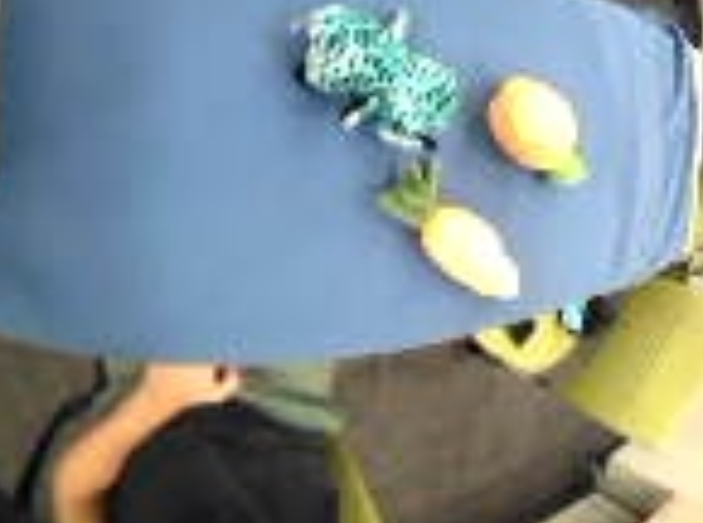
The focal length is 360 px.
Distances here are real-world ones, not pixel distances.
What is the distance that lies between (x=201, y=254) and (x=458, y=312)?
0.913 ft

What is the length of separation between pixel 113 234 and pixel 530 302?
48.2 centimetres

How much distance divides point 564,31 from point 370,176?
0.34 metres

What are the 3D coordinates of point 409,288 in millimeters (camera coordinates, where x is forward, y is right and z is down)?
(395, 60, 29)

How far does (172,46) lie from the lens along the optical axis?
9.92 inches

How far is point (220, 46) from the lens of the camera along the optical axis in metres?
0.26

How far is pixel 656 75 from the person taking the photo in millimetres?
445

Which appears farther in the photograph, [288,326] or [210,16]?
[288,326]

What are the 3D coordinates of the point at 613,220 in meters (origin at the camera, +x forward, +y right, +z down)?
(0.495, 0.408, -0.036)

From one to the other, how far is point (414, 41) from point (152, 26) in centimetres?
24.8

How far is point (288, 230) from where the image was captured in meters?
0.33

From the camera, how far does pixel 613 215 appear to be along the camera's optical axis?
1.609 ft

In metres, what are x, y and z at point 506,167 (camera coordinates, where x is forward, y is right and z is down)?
(0.397, 0.182, -0.103)

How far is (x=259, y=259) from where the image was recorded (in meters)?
0.33

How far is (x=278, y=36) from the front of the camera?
0.27 metres

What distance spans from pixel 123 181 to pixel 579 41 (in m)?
0.56

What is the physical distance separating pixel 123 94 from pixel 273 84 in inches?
5.04

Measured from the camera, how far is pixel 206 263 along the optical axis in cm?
32.1

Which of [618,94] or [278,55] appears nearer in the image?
[278,55]

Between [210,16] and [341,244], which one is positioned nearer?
[210,16]

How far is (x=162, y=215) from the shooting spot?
0.977 feet
